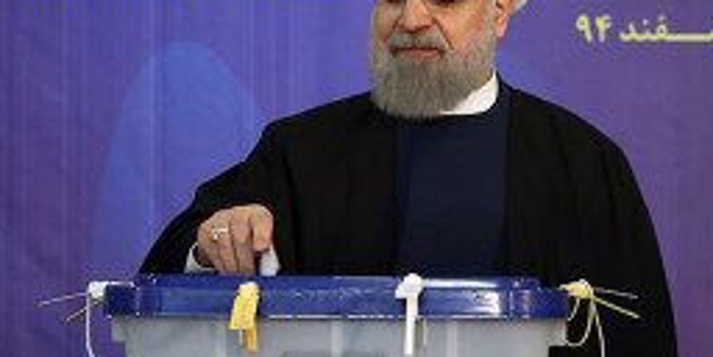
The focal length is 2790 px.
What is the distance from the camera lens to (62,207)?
15.7ft

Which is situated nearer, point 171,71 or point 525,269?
point 525,269

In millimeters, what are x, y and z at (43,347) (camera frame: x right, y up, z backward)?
(-540, -291, -4790)

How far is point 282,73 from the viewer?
480 centimetres

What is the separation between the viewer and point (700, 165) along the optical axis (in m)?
4.77

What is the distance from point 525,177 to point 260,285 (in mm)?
828

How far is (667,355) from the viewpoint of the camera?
3.94 metres

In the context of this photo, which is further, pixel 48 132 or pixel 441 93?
pixel 48 132

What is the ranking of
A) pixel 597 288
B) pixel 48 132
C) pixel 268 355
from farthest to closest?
pixel 48 132 > pixel 597 288 > pixel 268 355

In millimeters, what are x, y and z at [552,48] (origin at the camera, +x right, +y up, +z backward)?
(336, 222, -4793)

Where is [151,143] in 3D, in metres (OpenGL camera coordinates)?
(-0.35, 0.06, -4.79)

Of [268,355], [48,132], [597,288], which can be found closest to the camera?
[268,355]

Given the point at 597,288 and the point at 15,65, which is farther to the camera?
the point at 15,65

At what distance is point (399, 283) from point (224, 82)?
1.60 meters

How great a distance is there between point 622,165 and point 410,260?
14.4 inches

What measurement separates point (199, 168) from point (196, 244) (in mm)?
1107

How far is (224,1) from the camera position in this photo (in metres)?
4.81

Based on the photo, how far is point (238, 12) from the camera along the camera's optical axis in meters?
4.81

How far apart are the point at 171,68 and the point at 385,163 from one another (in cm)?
86

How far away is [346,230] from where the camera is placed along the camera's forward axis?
397cm

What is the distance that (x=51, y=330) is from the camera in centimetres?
479

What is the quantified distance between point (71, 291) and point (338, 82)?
585 mm

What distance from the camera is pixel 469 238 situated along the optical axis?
13.0 ft
